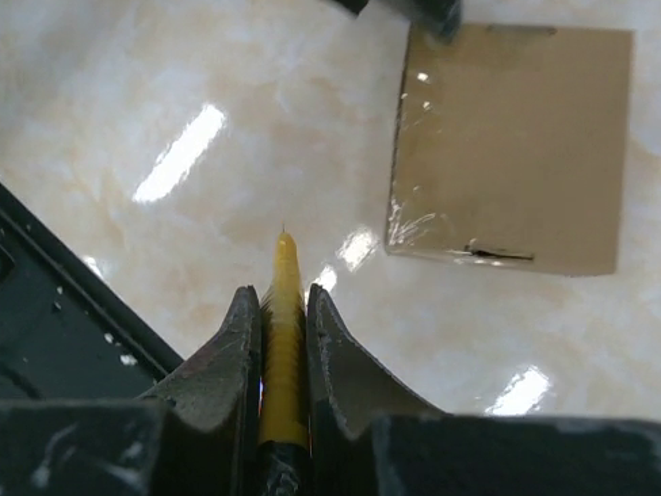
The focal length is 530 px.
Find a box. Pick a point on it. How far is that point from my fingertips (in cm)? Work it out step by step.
Where the fingertips would meet: pixel (291, 300), depth ≈ 14.9 cm
Box: pixel (508, 168), depth ≈ 23.9 cm
Forward = object depth - fingertip depth = 23.9 - 14.9 = 9.0 cm
Right of the fingertips ≈ 9.6 cm
Down from the fingertips ≈ -4.7 cm
Distance = sqrt(forward^2 + right^2 + down^2) = sqrt(9.0^2 + 9.6^2 + (-4.7)^2) = 14.0 cm
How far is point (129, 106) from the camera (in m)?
0.34
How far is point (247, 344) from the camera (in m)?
0.10
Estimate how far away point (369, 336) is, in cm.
30.2
